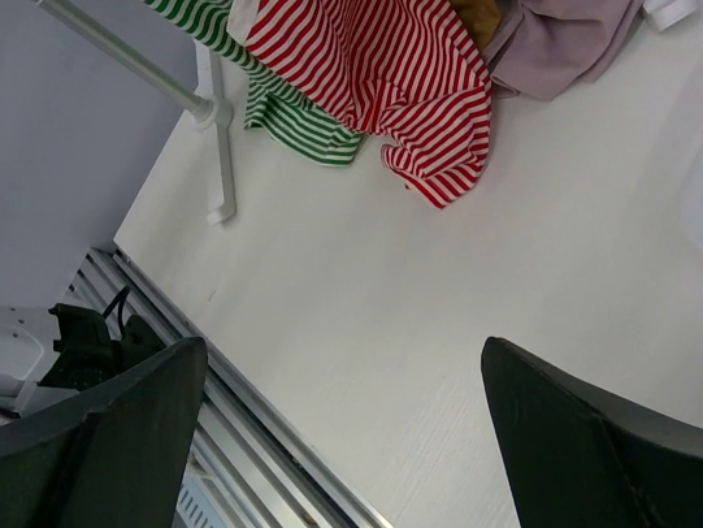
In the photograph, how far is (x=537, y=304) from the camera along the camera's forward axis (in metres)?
0.40

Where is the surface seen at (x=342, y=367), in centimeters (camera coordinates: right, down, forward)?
(-0.9, 10.0, 49.0)

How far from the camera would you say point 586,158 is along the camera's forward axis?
16.47 inches

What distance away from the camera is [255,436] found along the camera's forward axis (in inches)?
20.73

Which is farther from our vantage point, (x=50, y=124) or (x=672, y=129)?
(x=50, y=124)

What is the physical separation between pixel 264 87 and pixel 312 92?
0.22m

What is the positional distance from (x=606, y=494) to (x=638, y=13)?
0.48 m

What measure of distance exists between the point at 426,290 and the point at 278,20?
252mm

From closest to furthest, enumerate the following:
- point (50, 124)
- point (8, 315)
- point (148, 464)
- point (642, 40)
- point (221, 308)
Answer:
point (148, 464) < point (642, 40) < point (8, 315) < point (221, 308) < point (50, 124)

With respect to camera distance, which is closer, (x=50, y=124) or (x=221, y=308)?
(x=221, y=308)

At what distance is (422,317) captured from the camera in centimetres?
45.8

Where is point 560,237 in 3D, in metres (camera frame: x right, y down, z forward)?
(0.169, -0.021, 0.411)

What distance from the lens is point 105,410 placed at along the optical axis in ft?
0.29

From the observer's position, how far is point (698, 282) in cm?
34.7

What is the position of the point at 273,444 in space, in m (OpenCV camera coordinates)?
(-0.081, 0.188, 0.525)

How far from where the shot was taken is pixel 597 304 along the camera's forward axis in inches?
14.94

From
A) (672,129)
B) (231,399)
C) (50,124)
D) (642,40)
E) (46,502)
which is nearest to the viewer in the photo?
(46,502)

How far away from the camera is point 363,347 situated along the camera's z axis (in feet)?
1.59

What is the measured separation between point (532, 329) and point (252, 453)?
31.0 centimetres

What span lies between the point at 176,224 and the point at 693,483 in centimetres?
73.3

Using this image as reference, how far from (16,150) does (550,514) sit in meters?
0.82

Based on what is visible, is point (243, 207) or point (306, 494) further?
point (243, 207)

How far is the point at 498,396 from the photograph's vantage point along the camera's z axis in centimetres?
13.2
